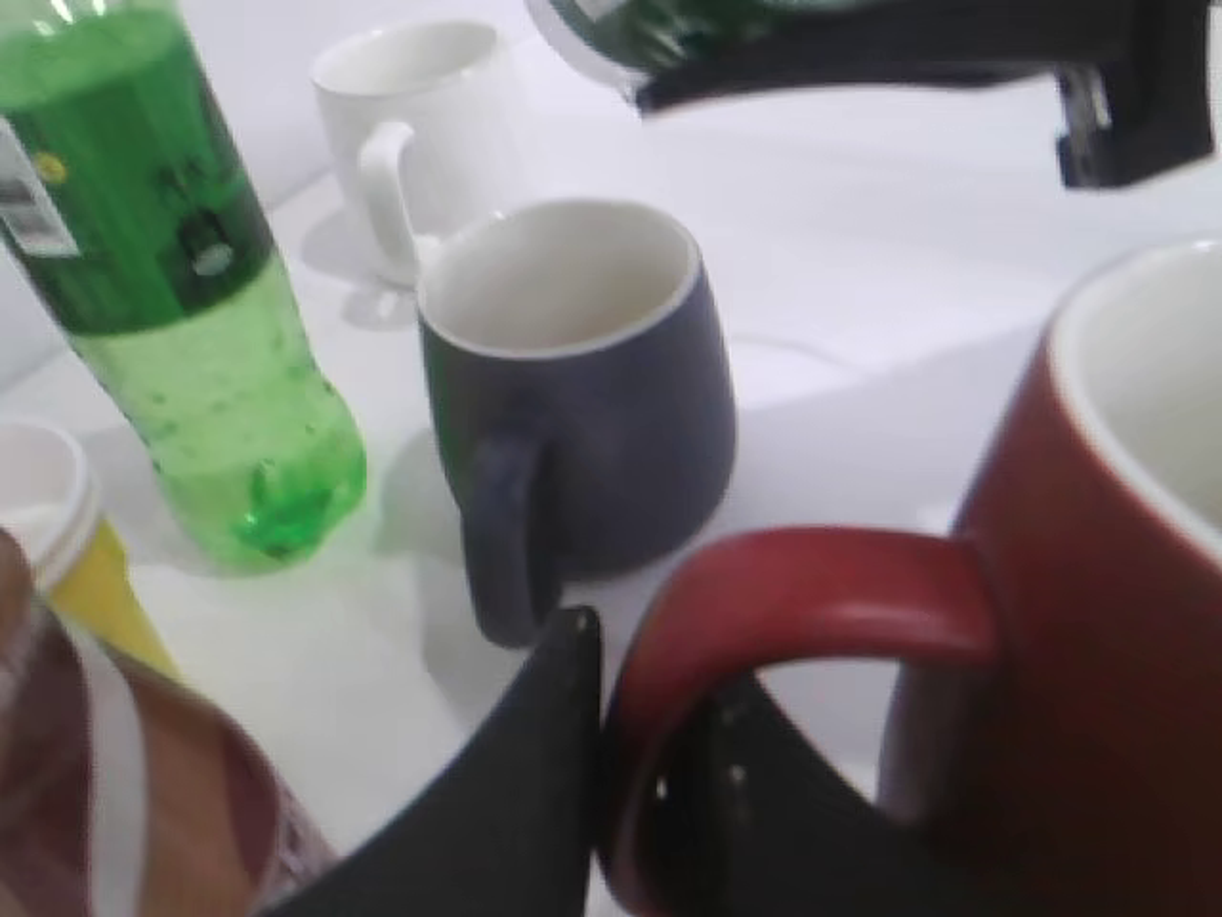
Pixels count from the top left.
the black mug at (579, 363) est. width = 8.0 centimetres.
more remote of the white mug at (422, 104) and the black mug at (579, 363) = The white mug.
